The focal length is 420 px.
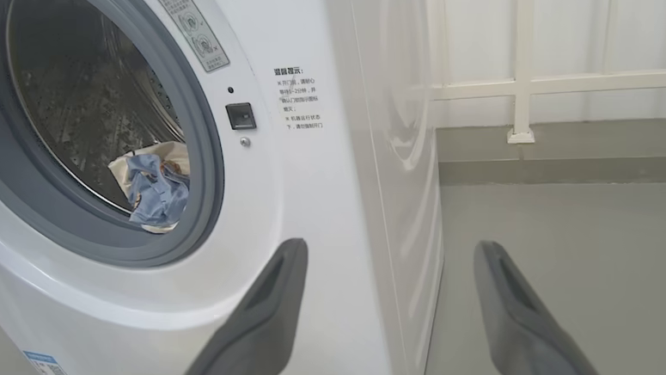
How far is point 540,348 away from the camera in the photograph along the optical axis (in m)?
0.071

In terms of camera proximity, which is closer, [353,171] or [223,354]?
[223,354]

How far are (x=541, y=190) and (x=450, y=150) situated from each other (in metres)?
0.285

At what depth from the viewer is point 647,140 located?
1.050 m

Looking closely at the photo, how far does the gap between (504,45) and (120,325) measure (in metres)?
1.149

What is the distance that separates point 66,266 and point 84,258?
0.036 meters

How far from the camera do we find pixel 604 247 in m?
0.819

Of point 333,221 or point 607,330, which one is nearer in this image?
point 333,221

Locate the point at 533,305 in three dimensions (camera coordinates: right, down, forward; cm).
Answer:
(4.1, 2.4, 8.3)

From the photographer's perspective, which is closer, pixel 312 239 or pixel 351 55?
pixel 351 55

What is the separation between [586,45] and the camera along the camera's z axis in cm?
111.0

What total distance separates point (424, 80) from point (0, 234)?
0.602 m

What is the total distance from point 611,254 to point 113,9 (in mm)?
903

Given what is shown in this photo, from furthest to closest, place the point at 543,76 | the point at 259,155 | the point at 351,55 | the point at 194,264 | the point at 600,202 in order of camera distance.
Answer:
the point at 543,76 → the point at 600,202 → the point at 194,264 → the point at 259,155 → the point at 351,55

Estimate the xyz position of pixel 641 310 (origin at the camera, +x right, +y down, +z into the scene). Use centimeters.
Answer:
(52.7, 20.9, 65.8)

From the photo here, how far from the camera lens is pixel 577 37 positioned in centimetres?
111.0

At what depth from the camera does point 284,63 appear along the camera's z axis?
1.027 feet

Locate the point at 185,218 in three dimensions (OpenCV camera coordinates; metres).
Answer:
(-0.151, 0.032, 0.442)

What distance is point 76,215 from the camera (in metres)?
0.550

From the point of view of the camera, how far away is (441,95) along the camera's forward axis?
49.42 inches

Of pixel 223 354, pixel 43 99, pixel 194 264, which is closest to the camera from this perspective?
pixel 223 354

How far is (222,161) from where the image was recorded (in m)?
0.400

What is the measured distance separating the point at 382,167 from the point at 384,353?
194 mm
